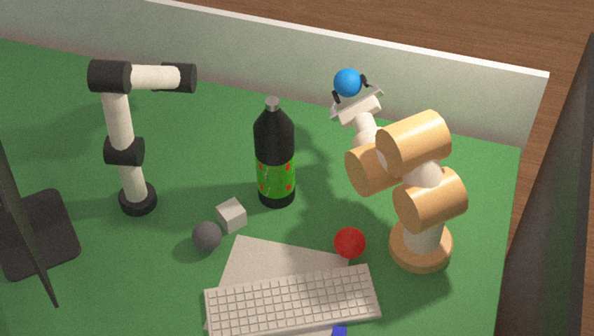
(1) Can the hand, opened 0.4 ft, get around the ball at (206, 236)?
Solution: yes
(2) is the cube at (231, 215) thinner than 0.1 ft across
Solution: no
